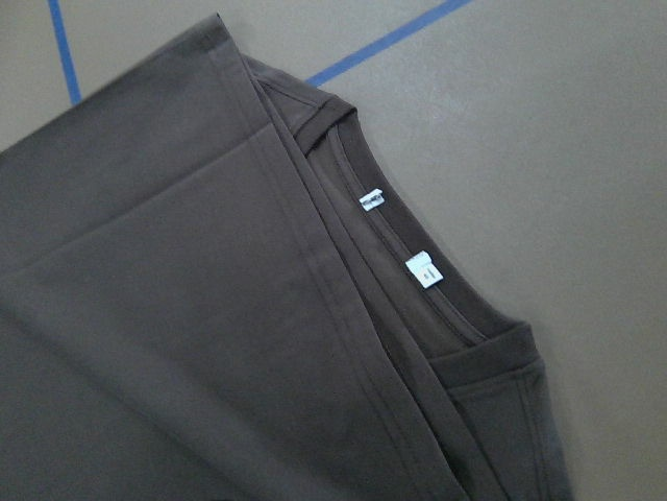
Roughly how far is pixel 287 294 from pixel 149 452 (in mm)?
121

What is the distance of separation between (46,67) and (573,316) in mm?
451

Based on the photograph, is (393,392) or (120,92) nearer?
(393,392)

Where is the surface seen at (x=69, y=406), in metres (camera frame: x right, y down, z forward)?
(-0.168, 0.100, 0.304)

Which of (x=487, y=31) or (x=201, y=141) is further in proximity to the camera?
(x=201, y=141)

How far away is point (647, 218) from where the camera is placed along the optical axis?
24.7cm

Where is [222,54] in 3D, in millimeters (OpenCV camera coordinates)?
(-84, -146, 362)

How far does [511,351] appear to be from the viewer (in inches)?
9.61

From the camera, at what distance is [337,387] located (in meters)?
0.26

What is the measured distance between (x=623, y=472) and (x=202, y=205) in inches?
10.92

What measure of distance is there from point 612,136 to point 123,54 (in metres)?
0.36

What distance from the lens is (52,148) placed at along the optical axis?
0.38m

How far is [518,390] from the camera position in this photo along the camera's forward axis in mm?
239

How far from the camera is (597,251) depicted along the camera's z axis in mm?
249

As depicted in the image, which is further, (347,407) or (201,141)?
(201,141)

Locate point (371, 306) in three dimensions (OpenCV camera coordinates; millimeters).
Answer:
(21, 32, 272)

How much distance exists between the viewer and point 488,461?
23.3 centimetres

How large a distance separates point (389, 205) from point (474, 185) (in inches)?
1.98

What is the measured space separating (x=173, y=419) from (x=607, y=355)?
23.6 cm

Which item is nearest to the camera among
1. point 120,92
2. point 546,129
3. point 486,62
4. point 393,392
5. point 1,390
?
point 393,392

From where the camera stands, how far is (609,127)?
0.875 ft

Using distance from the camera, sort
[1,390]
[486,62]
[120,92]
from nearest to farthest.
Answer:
[486,62]
[1,390]
[120,92]

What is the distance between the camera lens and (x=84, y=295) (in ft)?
1.07
